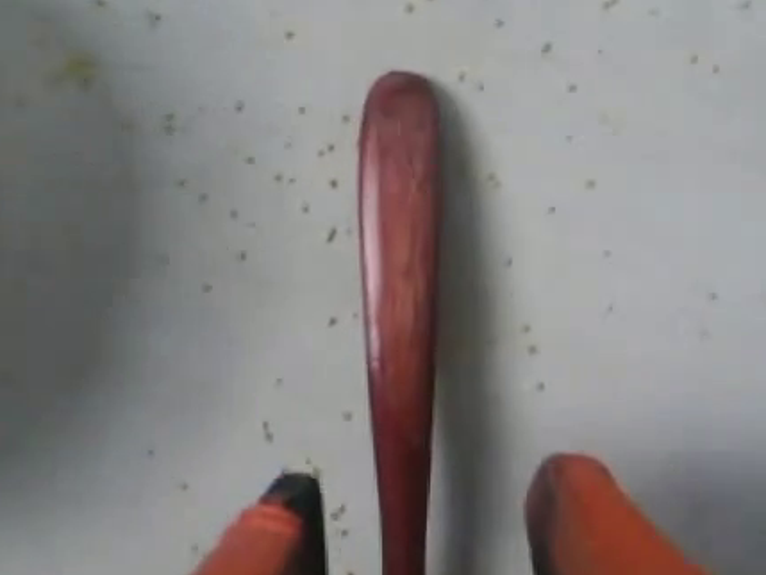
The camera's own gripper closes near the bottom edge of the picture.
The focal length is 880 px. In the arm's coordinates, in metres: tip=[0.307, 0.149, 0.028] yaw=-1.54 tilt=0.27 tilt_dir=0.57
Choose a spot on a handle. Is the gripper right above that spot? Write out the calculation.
Handle: at (397, 354)
Where the gripper would land: (461, 455)
Gap right in the picture ~ -0.010 m
Gap up in the picture ~ 0.020 m
Picture right, in the arm's axes = (cos(yaw), sin(yaw)) = (cos(-1.54), sin(-1.54)) = (0.031, -1.000)
Picture up, in the arm's axes = (-sin(yaw), cos(yaw)) = (1.000, 0.031)
Move = gap right * picture right + gap up * picture up = -0.010 * (0.031, -1.000) + 0.020 * (1.000, 0.031) = (0.020, 0.011) m
Target = tip + move = (0.307, 0.149) + (0.020, 0.011) = (0.327, 0.160) m
Distance to move = sqrt(0.020**2 + 0.011**2) = 0.023 m
Lined up (within 0.02 m)? 0.023 >= 0.02, so no
